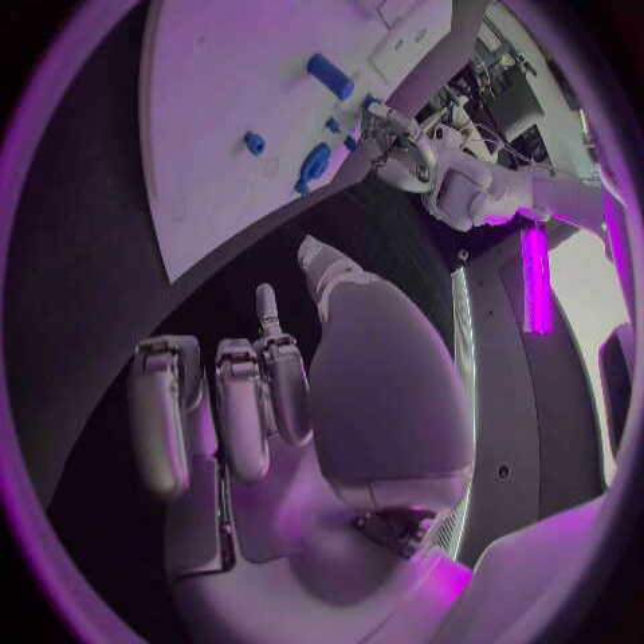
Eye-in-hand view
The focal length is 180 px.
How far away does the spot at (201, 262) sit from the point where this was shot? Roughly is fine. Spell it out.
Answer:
twenty-two centimetres
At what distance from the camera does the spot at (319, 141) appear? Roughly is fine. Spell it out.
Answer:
twenty-two centimetres
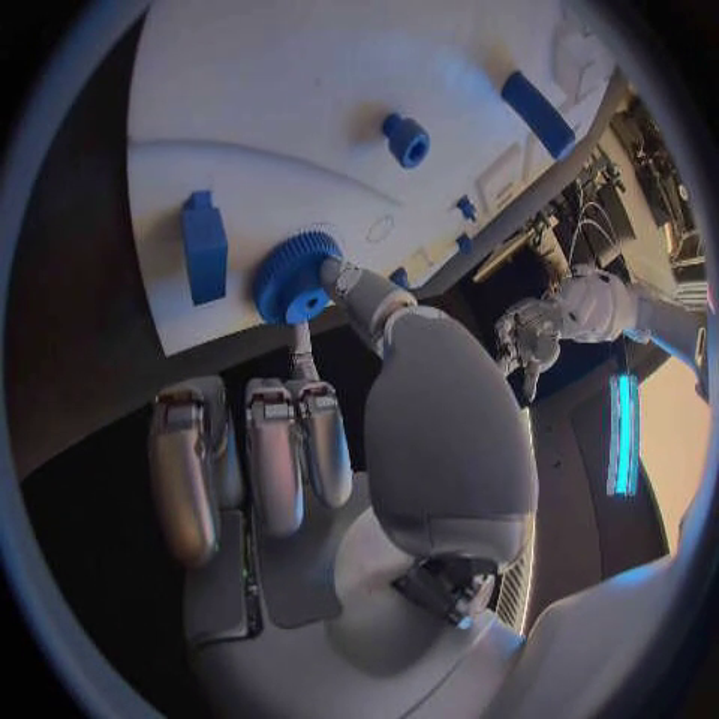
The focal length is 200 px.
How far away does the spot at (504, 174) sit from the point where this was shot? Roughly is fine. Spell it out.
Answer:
thirteen centimetres
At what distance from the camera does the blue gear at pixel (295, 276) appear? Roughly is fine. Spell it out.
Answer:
ten centimetres
